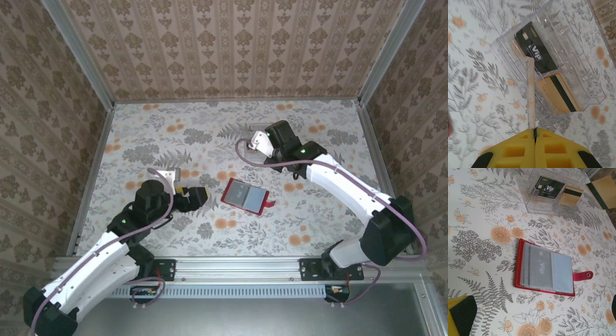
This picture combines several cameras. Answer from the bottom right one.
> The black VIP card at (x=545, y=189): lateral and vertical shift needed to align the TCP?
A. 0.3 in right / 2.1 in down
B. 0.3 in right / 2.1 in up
B
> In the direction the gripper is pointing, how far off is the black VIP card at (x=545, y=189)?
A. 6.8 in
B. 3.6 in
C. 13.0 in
C
